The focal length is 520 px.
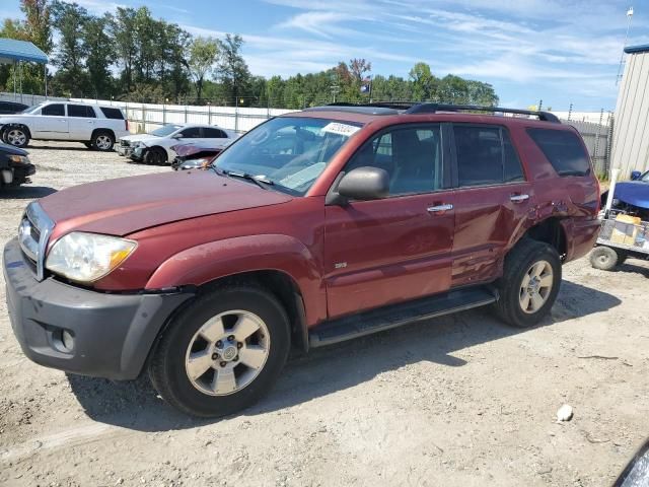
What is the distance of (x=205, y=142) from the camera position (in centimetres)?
1616

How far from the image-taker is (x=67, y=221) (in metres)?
2.87

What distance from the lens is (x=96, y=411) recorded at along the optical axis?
10.3 feet

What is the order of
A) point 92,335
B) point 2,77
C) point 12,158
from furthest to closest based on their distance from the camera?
point 2,77 → point 12,158 → point 92,335

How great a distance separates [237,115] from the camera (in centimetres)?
2716

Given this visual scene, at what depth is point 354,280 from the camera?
3.48 m

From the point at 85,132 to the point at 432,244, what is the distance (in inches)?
739

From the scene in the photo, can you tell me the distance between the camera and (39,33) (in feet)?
229

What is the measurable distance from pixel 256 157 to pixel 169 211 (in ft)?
3.89

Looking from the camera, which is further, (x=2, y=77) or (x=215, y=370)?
(x=2, y=77)

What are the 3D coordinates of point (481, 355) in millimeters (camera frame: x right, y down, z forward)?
(1270, 908, 4219)

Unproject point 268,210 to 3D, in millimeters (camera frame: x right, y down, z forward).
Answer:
(-337, -197, 3115)

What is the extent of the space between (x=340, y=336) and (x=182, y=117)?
32041 mm

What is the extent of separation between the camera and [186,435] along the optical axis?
2.94 meters

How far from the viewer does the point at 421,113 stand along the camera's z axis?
3.99 m

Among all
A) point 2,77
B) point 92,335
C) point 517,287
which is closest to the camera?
point 92,335

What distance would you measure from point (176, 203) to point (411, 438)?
1953mm

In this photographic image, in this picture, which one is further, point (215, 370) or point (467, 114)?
point (467, 114)

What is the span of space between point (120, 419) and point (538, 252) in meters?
3.62

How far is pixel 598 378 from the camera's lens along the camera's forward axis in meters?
3.98

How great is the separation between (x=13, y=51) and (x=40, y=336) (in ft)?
119

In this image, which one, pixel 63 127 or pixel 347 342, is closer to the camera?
pixel 347 342

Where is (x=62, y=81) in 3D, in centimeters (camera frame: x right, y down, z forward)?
(-3989, -2461, 7919)
